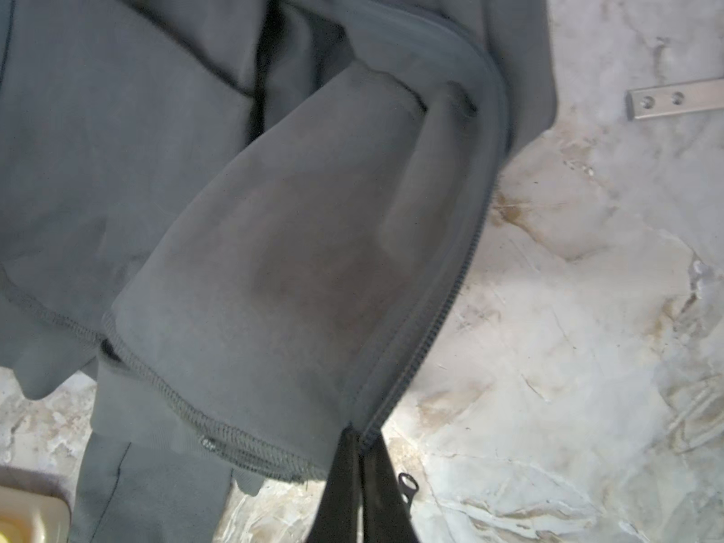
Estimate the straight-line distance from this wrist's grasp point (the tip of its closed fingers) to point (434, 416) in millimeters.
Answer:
147

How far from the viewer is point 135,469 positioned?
235 mm

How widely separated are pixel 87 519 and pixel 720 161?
52.9 cm

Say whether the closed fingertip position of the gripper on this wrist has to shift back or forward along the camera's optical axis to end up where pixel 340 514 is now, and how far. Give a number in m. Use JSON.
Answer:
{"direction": "back", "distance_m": 0.032}

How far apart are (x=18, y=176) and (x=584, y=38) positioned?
0.406 meters

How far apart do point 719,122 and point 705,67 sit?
0.039 metres

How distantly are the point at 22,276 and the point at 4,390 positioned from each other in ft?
0.371

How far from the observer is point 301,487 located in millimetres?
228

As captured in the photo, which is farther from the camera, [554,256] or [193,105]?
[554,256]

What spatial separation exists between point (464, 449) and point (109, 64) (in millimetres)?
331

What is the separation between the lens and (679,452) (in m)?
0.209

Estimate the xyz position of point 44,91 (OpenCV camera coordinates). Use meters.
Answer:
(-0.195, -0.104, 0.186)

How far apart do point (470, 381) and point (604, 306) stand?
0.349ft

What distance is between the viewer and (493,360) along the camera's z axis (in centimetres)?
22.1

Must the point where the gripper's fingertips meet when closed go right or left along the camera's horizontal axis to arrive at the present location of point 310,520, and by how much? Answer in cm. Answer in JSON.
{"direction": "left", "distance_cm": 3.6}

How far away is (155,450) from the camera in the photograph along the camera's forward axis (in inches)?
9.23

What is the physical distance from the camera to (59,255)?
0.214 metres

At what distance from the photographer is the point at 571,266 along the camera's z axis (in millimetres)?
220

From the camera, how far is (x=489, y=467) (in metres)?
0.217

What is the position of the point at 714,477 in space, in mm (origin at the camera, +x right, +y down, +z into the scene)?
(237, 129, 207)

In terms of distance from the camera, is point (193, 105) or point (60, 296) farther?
point (60, 296)

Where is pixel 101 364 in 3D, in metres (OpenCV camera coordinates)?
(-0.177, 0.059, 0.207)

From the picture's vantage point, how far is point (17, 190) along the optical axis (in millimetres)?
200

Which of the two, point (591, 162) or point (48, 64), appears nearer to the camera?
point (48, 64)

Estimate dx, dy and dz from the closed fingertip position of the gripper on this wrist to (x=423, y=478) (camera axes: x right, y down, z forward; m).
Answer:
(0.046, 0.090, 0.126)
